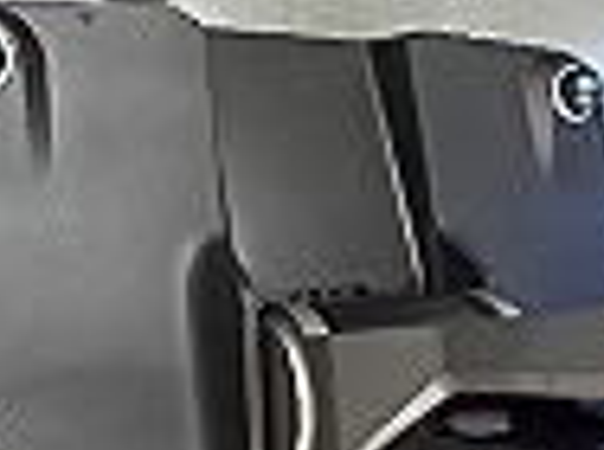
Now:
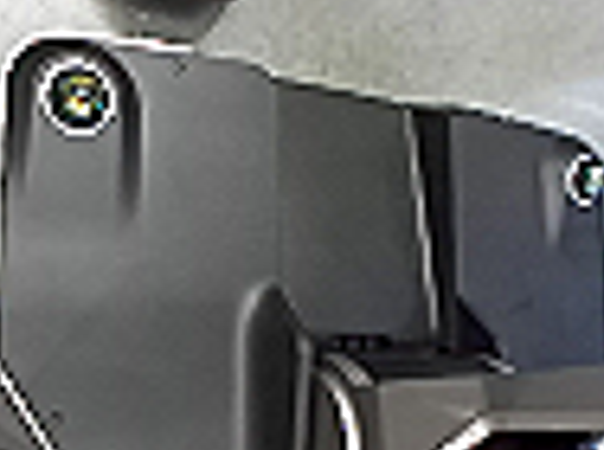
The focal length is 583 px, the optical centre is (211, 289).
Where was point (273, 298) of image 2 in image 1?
[214, 249]
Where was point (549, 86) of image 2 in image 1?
[542, 26]
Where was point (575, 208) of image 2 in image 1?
[566, 125]
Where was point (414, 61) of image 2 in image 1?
[387, 15]
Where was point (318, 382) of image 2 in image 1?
[270, 337]
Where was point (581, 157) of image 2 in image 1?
[567, 68]
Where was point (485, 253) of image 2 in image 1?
[466, 185]
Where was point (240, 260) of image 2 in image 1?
[174, 212]
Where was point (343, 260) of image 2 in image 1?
[303, 209]
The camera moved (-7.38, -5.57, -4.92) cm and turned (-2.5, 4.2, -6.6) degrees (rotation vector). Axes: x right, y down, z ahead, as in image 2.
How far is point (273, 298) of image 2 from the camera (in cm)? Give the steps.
Match in image 1: (214, 249)
Lens distortion: small
Without the rotation = (214, 249) rotated by (2.5, -4.2, 6.6) degrees = (177, 221)
Shift in x = 177 - 273 = -96 px
Pixels from centre = 177 - 211 = -34 px
Depth = (focal length · move right - pixels from centre · move ahead) / shift = (583 · (-7.38) - (-34) · (-4.92)) / (-96) = (-4302.54 - 167.28) / (-96) = -4469.82 / (-96) = 46.6 cm
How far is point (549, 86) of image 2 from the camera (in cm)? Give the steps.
Match in image 1: (542, 26)
Lens distortion: small
Without the rotation = (542, 26) rotated by (2.5, -4.2, 6.6) degrees = (522, 43)
Shift in y = 43 - 86 = -43 px
Pixels from centre = 43 - 289 = -246 px
Depth = (focal length · move down - pixels from centre · move ahead) / shift = (583 · (-5.57) - (-246) · (-4.92)) / (-43) = (-3247.31 - 1210.32) / (-43) = -4457.63 / (-43) = 103.7 cm
